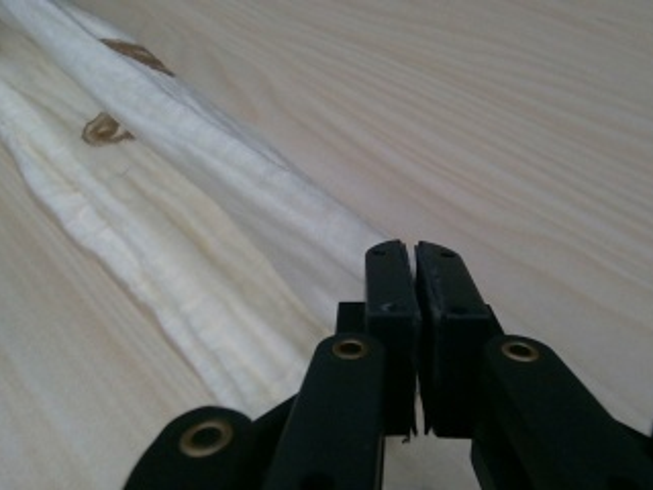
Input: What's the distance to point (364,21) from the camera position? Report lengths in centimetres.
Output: 25.9 cm.
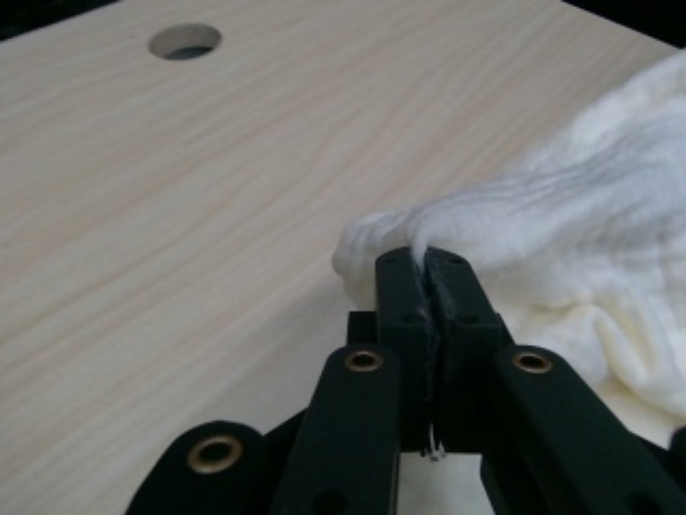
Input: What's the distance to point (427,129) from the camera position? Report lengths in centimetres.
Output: 27.0 cm.
